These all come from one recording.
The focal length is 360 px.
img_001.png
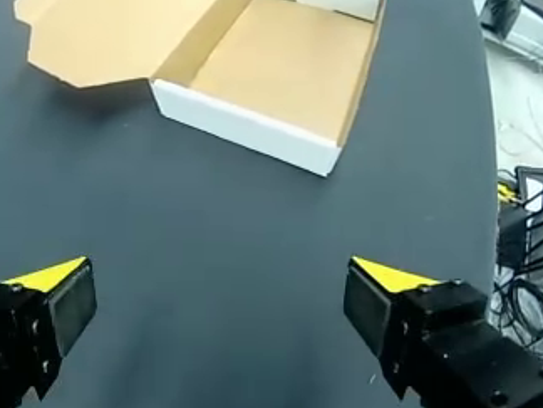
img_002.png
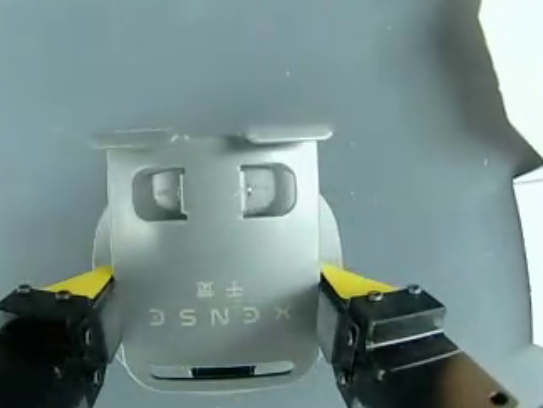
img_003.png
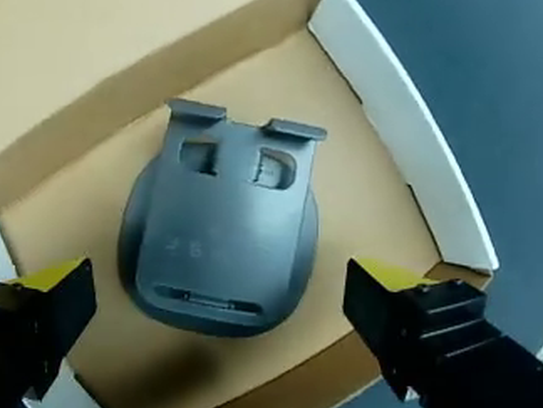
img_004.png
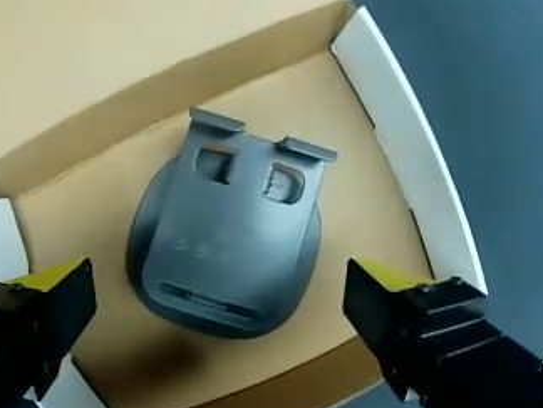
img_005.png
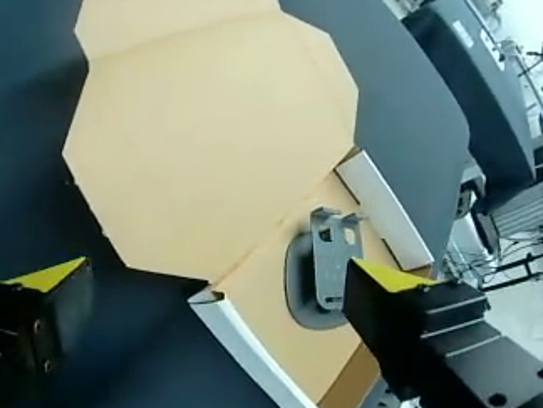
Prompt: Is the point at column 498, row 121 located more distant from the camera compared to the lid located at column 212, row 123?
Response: yep

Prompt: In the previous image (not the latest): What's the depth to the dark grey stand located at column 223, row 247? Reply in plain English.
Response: About 5.5 inches.

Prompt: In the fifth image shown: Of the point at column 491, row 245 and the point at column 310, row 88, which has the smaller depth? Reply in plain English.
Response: Going with the point at column 310, row 88.

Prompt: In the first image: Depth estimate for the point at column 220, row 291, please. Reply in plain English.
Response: Depth: 8.9 inches.

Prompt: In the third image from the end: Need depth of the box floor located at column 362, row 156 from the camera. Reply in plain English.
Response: Roughly 6.4 inches from the viewpoint.

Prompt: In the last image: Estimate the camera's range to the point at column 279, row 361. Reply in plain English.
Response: I'd say 9.8 inches.

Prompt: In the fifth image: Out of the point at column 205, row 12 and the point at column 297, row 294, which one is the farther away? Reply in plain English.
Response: That's the point at column 297, row 294.

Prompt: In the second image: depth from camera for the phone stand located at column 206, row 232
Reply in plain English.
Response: About 4.0 inches.

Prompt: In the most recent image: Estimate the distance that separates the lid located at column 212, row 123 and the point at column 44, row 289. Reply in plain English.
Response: About 6.0 inches, straight-line.

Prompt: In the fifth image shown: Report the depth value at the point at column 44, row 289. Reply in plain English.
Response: It's about 3.0 inches away.

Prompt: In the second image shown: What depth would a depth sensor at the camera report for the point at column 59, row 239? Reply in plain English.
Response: About 8.5 inches.

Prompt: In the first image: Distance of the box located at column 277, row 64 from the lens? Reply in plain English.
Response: Roughly 12.0 inches from the viewpoint.

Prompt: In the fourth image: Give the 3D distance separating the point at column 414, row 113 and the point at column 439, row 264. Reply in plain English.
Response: I'd say 3.2 inches.

